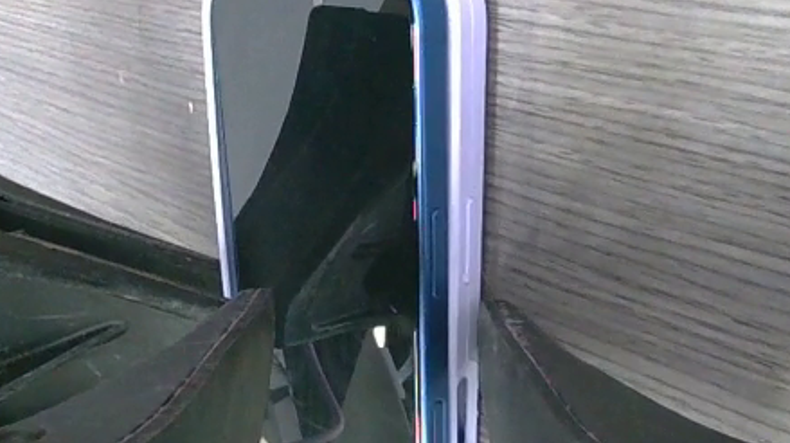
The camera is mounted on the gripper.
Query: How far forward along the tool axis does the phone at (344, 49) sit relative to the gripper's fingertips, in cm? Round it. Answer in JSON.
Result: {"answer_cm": 3}
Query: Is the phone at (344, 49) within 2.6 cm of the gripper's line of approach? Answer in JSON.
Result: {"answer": false}
